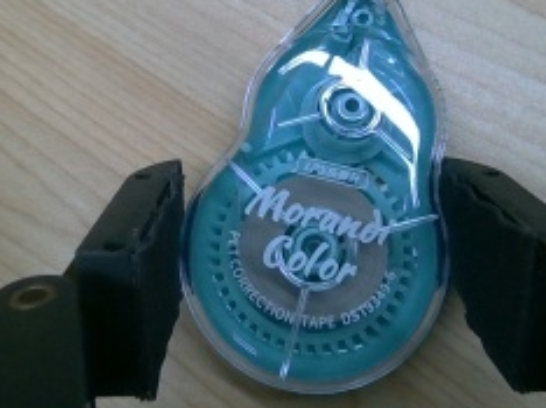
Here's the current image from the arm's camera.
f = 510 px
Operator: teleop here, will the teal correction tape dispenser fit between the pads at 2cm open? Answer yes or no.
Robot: No.
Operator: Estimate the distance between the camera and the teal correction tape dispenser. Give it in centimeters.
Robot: 8.3cm.
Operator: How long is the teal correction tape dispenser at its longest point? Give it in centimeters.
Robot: 6.5cm.
